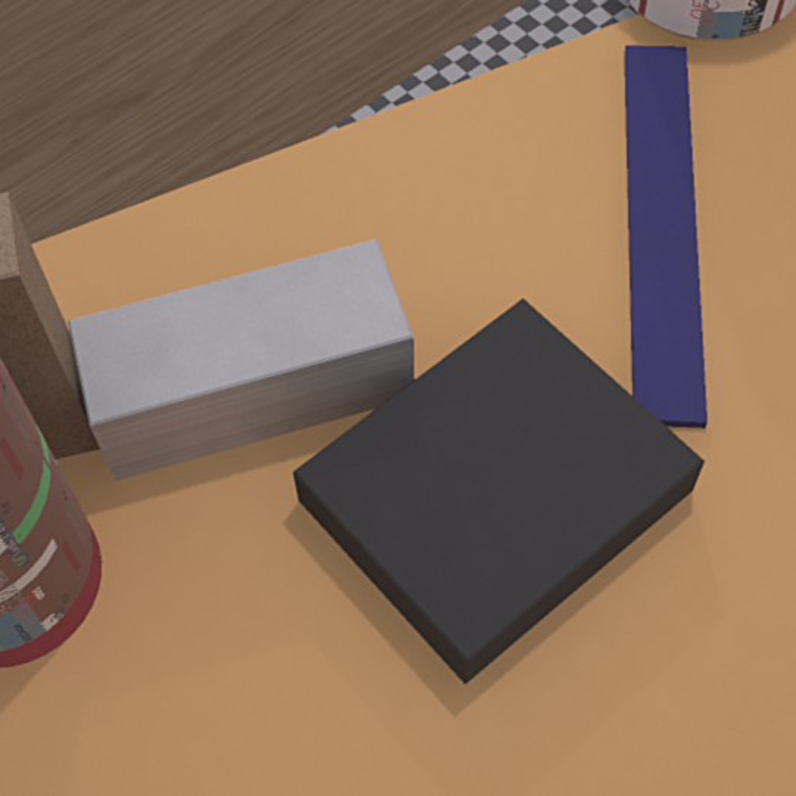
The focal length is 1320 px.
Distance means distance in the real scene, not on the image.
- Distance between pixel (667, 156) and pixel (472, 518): 175mm
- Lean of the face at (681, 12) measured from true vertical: 0°
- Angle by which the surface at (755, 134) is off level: 0°
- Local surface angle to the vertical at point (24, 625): 0°
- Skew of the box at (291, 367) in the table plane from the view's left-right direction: 17°
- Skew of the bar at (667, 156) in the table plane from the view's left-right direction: 86°
